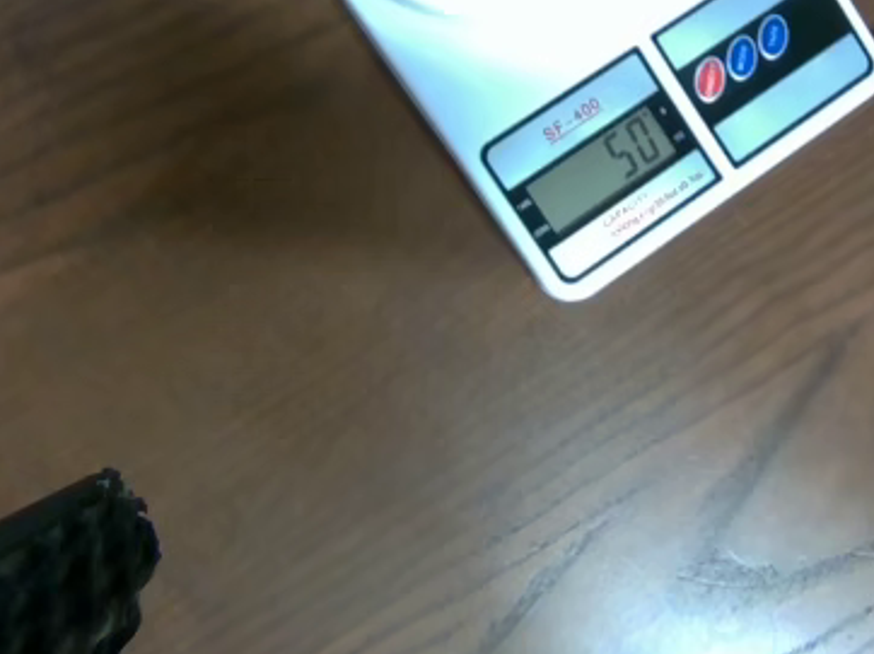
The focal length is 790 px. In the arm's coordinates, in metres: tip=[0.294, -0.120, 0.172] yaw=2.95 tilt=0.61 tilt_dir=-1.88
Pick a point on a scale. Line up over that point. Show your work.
Scale: at (599, 107)
Spot straight below the gripper: (480, 432)
Error right in the picture ≈ 0.038 m
Error up in the picture ≈ 0.111 m
Picture right, in the arm's axes = (cos(yaw), sin(yaw)) = (cos(2.95), sin(2.95)) = (-0.982, 0.190)
Picture up, in the arm's axes = (-sin(yaw), cos(yaw)) = (-0.190, -0.982)
Move = error right × picture right + error up × picture up = 0.038 × (-0.982, 0.190) + 0.111 × (-0.190, -0.982) = (-0.058, -0.102) m
New position = tip + move = (0.294, -0.120) + (-0.058, -0.102) = (0.236, -0.222) m
Length of the move = √((-0.058)² + (-0.102)²) = 0.117 m
Lined up already (within 0.02 m)? 0.117 ≥ 0.02, so no
